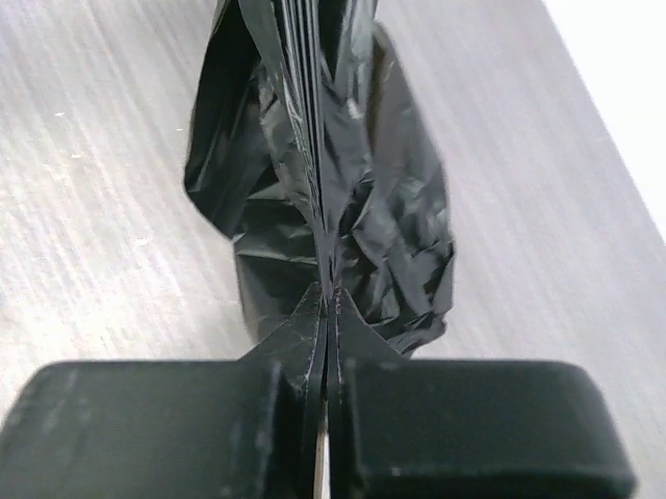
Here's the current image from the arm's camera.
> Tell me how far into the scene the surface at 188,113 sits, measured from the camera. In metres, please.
approx. 0.331 m
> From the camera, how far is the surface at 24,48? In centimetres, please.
approx. 30.3 cm
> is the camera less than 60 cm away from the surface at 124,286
yes
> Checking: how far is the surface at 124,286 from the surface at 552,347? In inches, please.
approx. 15.2 in
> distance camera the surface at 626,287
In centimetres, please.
approx. 43.8 cm
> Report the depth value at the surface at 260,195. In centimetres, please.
approx. 21.6 cm
